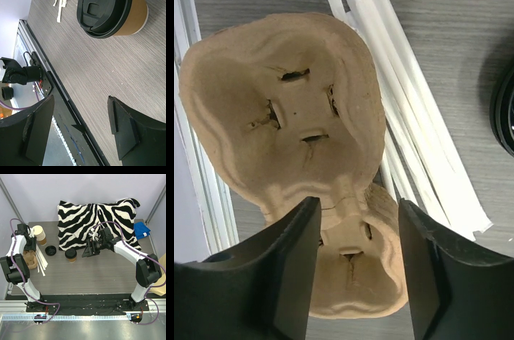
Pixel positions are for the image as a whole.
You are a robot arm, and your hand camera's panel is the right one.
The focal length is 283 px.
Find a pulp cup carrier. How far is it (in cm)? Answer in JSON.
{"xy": [278, 102], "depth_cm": 18.6}
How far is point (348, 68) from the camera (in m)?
0.133
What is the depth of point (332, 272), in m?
0.239
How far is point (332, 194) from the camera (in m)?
0.171
